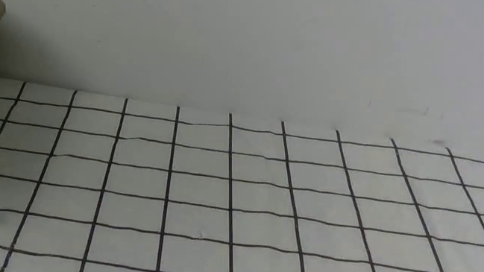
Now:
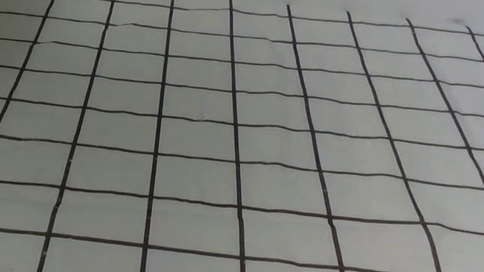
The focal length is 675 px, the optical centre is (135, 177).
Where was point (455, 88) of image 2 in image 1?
[433, 212]
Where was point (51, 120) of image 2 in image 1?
[63, 235]
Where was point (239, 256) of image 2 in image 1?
out of view
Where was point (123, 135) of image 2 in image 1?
[128, 252]
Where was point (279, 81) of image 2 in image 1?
[272, 200]
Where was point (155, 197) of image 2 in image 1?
out of view
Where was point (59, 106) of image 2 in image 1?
[71, 221]
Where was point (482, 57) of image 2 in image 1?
[460, 180]
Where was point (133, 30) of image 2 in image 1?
[141, 145]
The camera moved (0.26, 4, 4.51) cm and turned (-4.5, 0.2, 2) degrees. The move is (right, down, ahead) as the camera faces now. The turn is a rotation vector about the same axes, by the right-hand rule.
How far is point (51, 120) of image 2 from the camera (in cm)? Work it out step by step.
In image 1: (63, 235)
Lens distortion: small
Without the rotation = (63, 235) rotated by (4.5, -0.2, -2) degrees = (62, 184)
Shift in y = 184 - 120 = 64 px
Pixels from centre = 184 - 177 = 7 px
Depth = (focal length · move down - pixels from centre · move ahead) / shift = (675 · 4 - 7 · 4.51) / 64 = (2700 - 31.57) / 64 = 2668.43 / 64 = 41.7 cm
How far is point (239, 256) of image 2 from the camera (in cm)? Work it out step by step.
In image 1: out of view, so can't triangulate
Depth ≈ 33.2 cm
